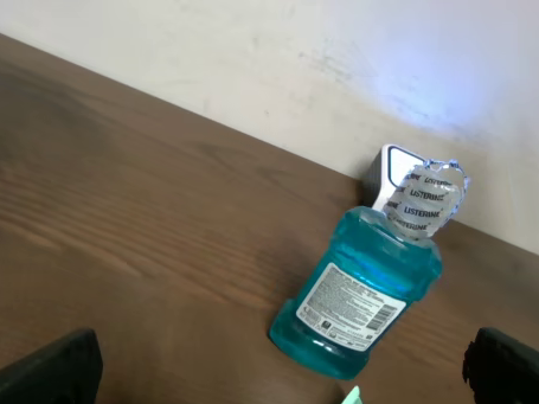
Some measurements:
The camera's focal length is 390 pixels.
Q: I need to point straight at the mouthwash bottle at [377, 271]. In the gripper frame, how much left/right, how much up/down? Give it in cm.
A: right 6.1; down 6.7
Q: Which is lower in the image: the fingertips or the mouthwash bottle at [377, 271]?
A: the fingertips
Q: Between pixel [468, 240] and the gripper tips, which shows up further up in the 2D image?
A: pixel [468, 240]
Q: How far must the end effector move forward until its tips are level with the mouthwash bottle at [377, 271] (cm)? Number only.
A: 13.2
